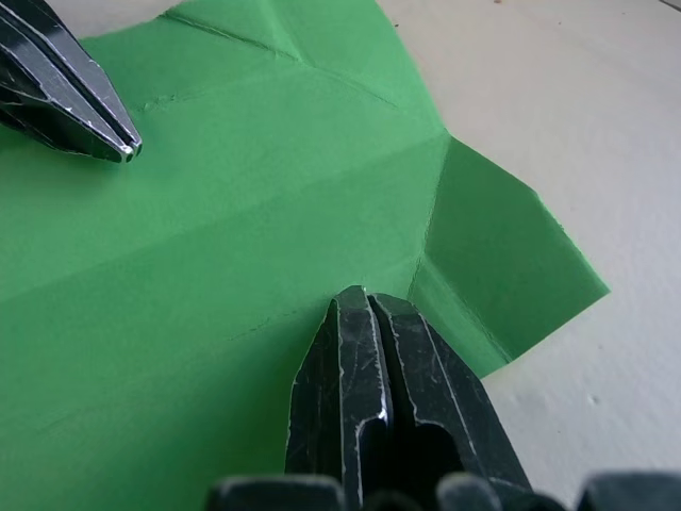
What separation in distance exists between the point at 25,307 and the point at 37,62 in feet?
0.191

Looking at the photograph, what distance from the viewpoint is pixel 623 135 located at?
5.60 inches

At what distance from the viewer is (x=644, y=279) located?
4.42 inches

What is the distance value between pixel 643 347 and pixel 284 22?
0.150m

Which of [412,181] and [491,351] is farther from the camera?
[412,181]

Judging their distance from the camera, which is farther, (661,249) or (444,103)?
(444,103)

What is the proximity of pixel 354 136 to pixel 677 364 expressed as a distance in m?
0.104

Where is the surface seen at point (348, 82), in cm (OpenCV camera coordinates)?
(0.3, -5.5, 13.5)

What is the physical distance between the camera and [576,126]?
0.470 ft

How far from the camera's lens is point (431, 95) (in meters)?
0.144

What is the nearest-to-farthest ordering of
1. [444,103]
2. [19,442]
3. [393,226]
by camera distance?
[19,442]
[393,226]
[444,103]

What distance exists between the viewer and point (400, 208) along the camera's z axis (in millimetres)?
117

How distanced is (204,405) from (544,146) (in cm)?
12.7

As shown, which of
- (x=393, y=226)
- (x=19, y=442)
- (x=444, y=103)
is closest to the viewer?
(x=19, y=442)

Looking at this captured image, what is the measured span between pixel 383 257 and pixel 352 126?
0.145 ft

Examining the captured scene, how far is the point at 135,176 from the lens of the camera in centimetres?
11.5

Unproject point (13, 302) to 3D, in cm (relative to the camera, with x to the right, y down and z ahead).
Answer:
(-7.8, 1.2, 9.8)

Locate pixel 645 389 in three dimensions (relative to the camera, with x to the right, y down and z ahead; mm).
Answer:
(73, 33, 98)

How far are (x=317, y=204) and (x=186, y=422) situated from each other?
0.062m

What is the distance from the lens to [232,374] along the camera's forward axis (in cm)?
9.2

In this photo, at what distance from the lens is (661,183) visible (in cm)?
13.2

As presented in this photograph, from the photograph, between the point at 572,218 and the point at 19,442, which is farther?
the point at 572,218

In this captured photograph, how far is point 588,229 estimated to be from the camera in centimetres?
11.9
